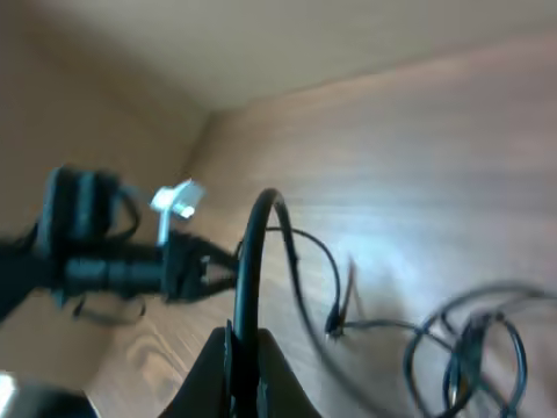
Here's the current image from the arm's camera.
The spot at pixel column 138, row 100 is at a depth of 89.6 cm.
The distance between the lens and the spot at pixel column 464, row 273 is 41.6 cm.
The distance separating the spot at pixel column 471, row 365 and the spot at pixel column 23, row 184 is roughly 84.3 cm.
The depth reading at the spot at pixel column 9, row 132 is 73.1 cm.
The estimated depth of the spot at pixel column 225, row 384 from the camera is 6.6 cm.
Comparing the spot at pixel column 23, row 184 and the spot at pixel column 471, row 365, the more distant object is the spot at pixel column 23, row 184.
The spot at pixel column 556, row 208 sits 38.7 cm from the camera.
